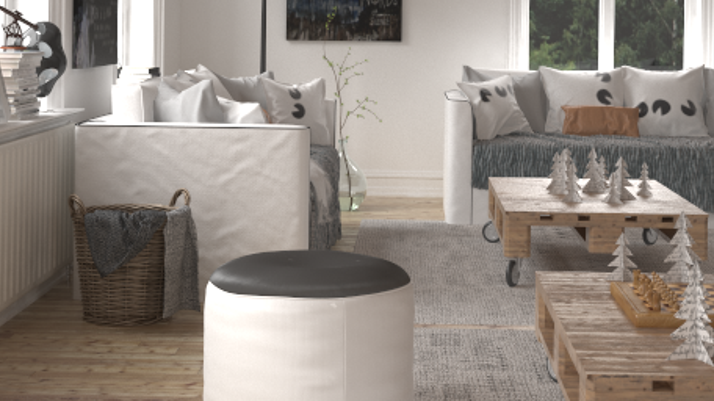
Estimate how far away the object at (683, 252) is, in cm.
389.3
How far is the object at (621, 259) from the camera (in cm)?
390.5
